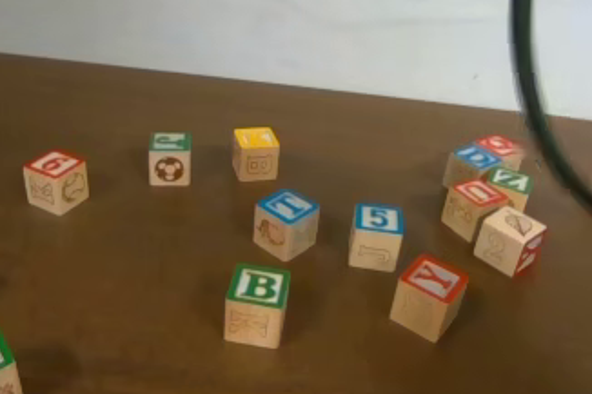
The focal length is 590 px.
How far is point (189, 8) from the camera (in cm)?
60.1
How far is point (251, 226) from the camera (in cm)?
41.1
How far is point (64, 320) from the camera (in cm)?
32.4
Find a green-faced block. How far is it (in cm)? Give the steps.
Position in the image: (256, 287)
Endpoints: (233, 281), (288, 290)
Size in the image = √((288 − 233)² + (290 − 281)²) = 56 px
Actual size ≈ 3.0 cm
Distance from the camera = focal length × actual size ÷ size in the image = 590 × 3.0 ÷ 56 = 31.6 cm
